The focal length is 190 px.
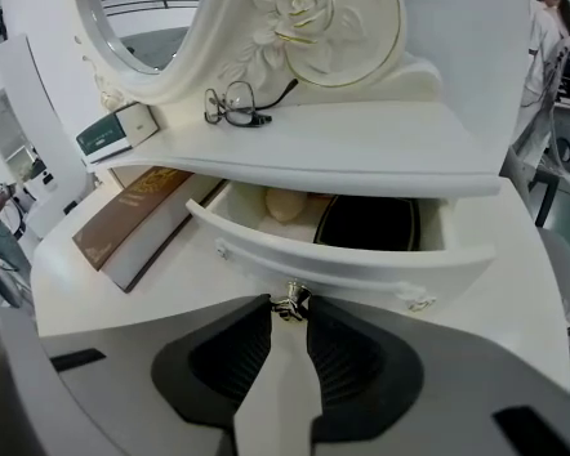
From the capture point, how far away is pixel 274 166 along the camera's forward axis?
10.5cm

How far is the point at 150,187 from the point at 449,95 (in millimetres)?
386

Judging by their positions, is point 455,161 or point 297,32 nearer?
point 455,161

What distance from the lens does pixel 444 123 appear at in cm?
10.1

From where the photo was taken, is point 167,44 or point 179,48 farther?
point 167,44

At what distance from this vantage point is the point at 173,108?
276 millimetres

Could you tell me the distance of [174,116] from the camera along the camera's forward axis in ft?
0.95

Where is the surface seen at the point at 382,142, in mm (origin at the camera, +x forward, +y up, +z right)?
(97, 48, 56)

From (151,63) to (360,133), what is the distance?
1.371 feet

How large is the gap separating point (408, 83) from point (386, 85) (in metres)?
0.02

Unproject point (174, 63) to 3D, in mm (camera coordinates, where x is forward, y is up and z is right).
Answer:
(192, 220, -157)

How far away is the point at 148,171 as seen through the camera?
0.28 m

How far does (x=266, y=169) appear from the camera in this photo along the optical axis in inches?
4.20

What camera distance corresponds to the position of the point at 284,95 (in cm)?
19.0

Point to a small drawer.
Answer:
(335, 254)

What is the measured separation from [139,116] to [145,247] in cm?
27.6

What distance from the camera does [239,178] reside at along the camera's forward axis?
12.0 cm
